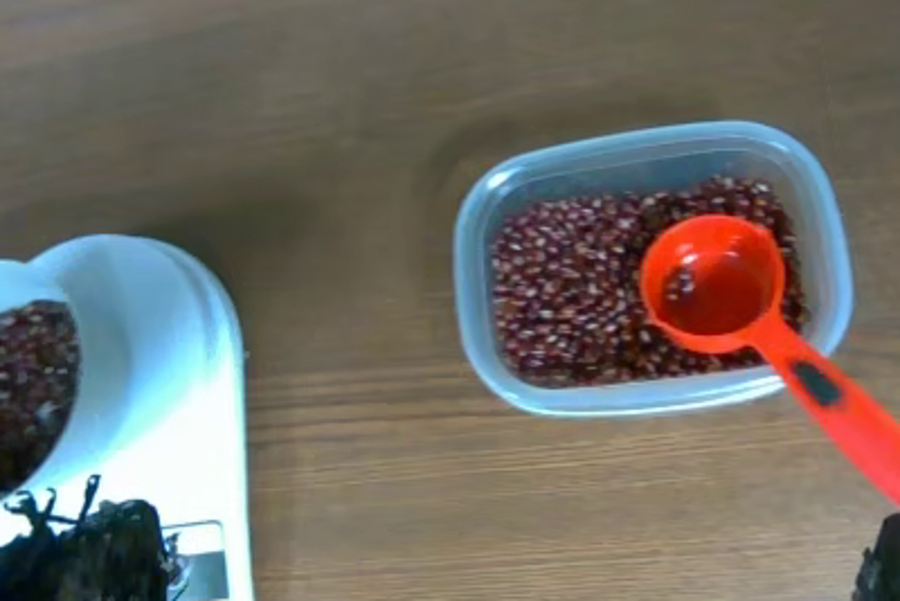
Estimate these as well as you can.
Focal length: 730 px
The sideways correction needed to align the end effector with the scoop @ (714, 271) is 8.4 cm right.
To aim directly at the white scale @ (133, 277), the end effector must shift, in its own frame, down.
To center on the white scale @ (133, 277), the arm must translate left.
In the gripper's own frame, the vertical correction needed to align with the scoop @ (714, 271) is 6.3 cm down.
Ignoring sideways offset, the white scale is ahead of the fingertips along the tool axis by 28.2 cm.
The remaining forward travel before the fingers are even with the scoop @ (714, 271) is 23.0 cm.
